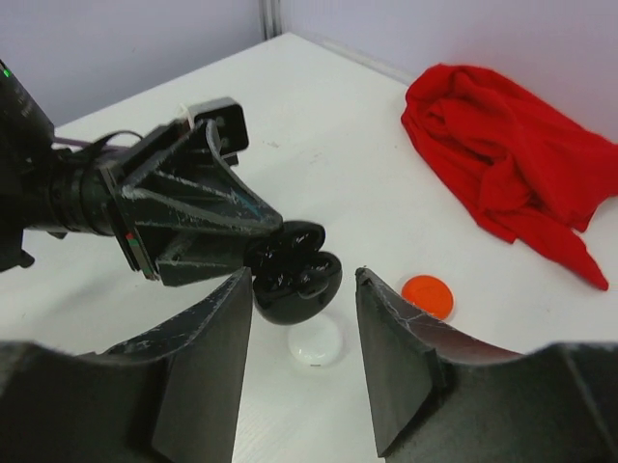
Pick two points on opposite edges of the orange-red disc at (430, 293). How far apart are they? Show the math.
Actual size ≈ 4.7 cm
Opposite edges: (407, 280), (452, 307)
Size in the image = sqrt((452 - 407)^2 + (307 - 280)^2) = 52 px
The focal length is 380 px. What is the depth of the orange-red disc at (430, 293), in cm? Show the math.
Distance from the camera = focal length * actual size / size in the image = 380 * 4.7 / 52 = 34.3 cm
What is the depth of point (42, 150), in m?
0.227
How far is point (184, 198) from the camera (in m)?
0.207
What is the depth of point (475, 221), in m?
0.436
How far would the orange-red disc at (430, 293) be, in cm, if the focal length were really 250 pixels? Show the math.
Distance from the camera = focal length * actual size / size in the image = 250 * 4.7 / 52 = 22.6 cm
